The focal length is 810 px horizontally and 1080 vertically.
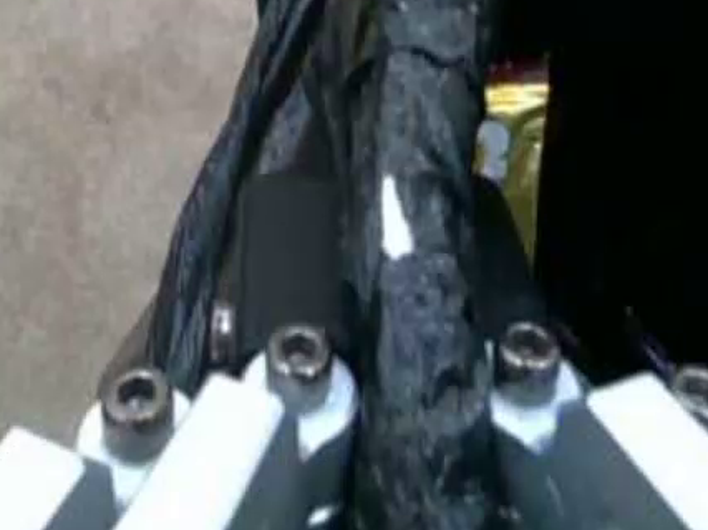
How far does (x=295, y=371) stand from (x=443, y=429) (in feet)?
0.06

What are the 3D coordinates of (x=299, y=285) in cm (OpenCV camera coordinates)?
(-0.7, 0.2, 10.4)

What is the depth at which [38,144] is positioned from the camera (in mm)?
505

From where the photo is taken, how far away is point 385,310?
9.5cm

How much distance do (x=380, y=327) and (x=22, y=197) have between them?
0.45 meters

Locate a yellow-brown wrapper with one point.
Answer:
(514,134)

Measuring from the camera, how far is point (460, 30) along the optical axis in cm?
10.4

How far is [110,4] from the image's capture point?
56.2 centimetres

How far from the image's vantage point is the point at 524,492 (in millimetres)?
96

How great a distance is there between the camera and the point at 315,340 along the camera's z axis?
0.314 feet

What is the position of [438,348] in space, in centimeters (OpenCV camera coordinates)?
(0.9, 0.7, 9.4)

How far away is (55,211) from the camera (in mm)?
488

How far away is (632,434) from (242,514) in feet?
0.13

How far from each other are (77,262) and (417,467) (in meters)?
0.42

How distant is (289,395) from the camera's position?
0.307 ft
